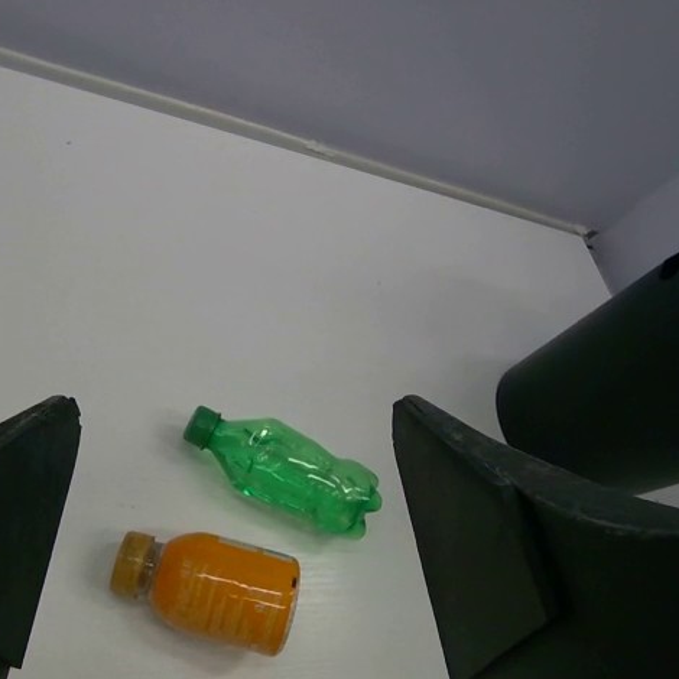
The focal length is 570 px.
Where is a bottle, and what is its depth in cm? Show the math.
Pixel: (272, 464)
Endpoints: (190, 419), (366, 512)
Span in pixels = sqrt((366 - 190)**2 + (512 - 419)**2) = 199 px
Actual span ~ 15.5 cm
Distance from the camera = focal length * actual span / span in pixels = 570 * 15.5 / 199 = 44.4 cm
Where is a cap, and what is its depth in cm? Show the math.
Pixel: (204, 421)
Endpoints: (192, 444), (210, 409)
Span in pixels = sqrt((210 - 192)**2 + (444 - 409)**2) = 39 px
Actual span ~ 2.9 cm
Distance from the camera = focal length * actual span / span in pixels = 570 * 2.9 / 39 = 42.4 cm
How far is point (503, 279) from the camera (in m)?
0.77
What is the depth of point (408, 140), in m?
0.78
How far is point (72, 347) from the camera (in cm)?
45.8
